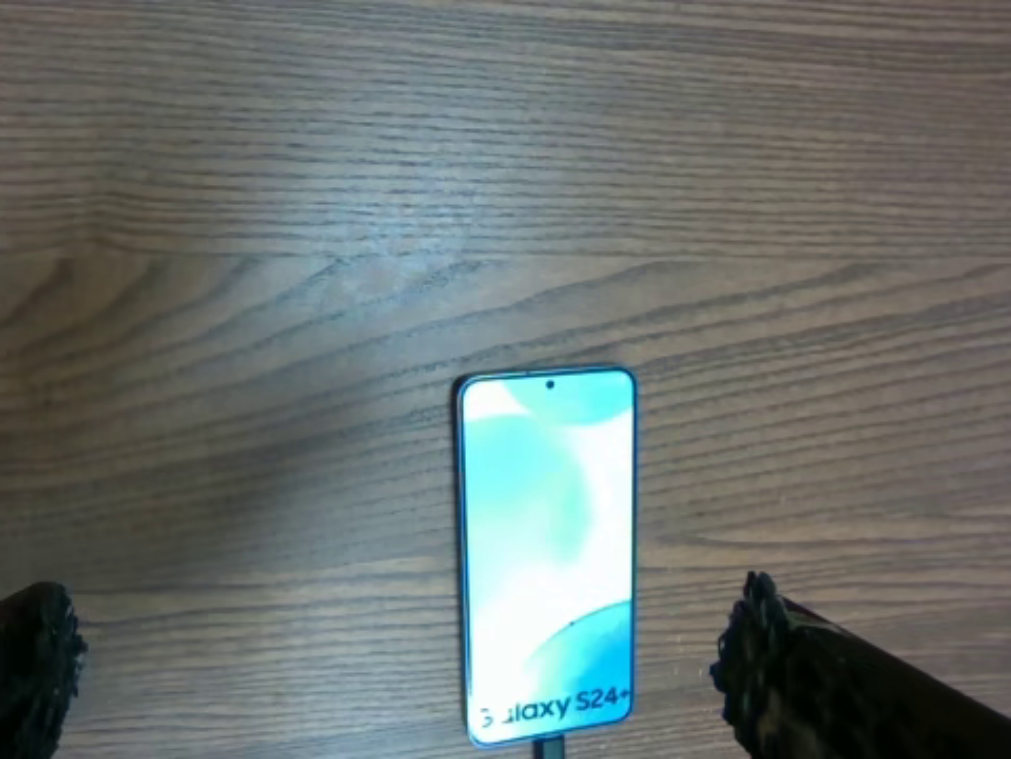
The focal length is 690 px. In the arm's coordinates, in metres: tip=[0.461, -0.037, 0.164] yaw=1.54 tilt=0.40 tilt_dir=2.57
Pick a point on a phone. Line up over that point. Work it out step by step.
Phone: at (544, 420)
Going straight down, the gripper lands at: (312, 419)
Offset right in the picture ~ 0.090 m
Offset up in the picture ~ -0.001 m
Picture right, in the arm's axes = (cos(yaw), sin(yaw)) = (cos(1.54), sin(1.54)) = (0.031, 1.000)
Picture up, in the arm's axes = (-sin(yaw), cos(yaw)) = (-1.000, 0.031)
Move = offset right * picture right + offset up * picture up = 0.090 * (0.031, 1.000) + (-0.001) * (-1.000, 0.031) = (0.004, 0.090) m
Target = tip + move = (0.461, -0.037) + (0.004, 0.090) = (0.465, 0.053) m
Distance to move = sqrt(0.004**2 + 0.090**2) = 0.090 m
Lined up before moving (within 0.02 m)? 0.090 >= 0.02, so no
